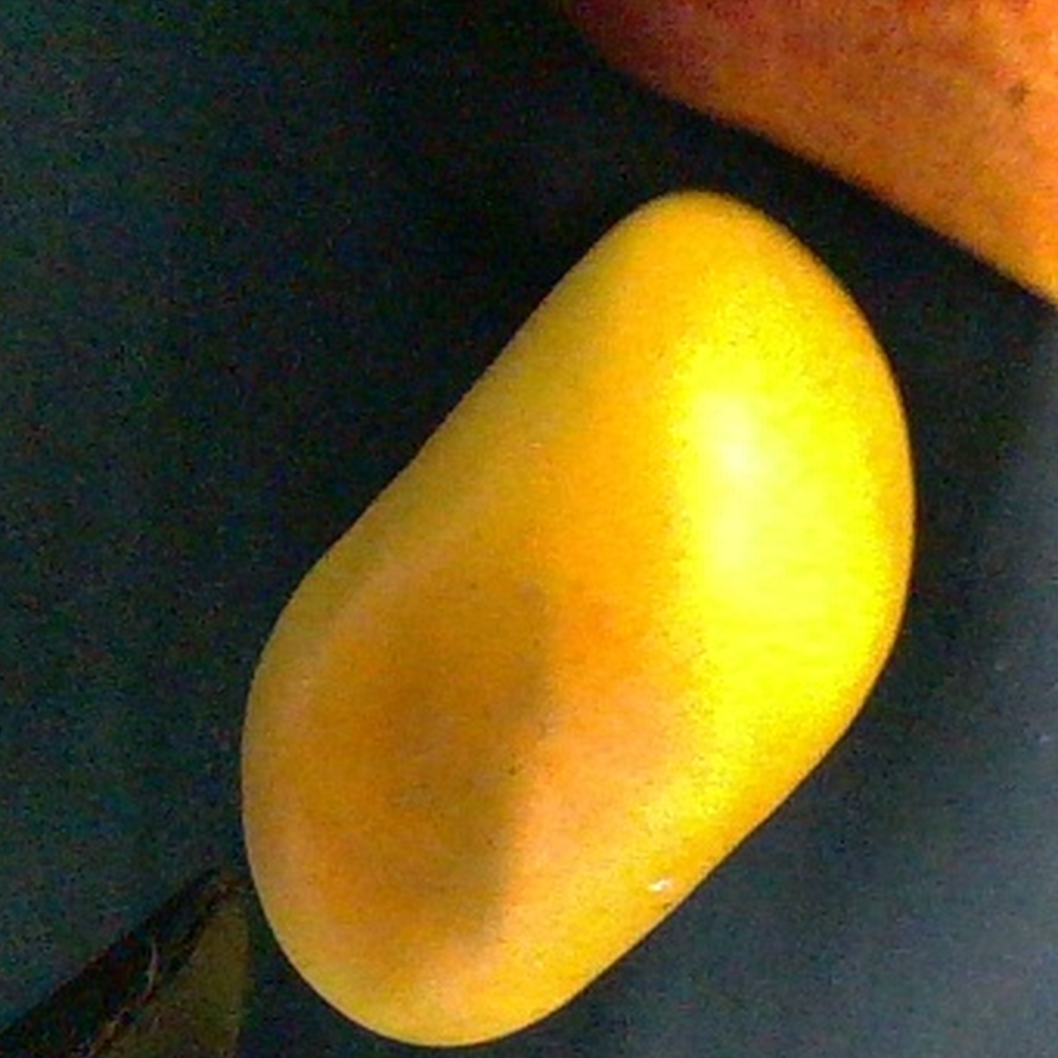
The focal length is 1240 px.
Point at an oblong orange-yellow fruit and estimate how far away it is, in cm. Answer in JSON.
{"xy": [581, 646], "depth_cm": 13.0}
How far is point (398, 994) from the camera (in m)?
0.153
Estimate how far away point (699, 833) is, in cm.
14.2
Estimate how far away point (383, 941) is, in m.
0.150
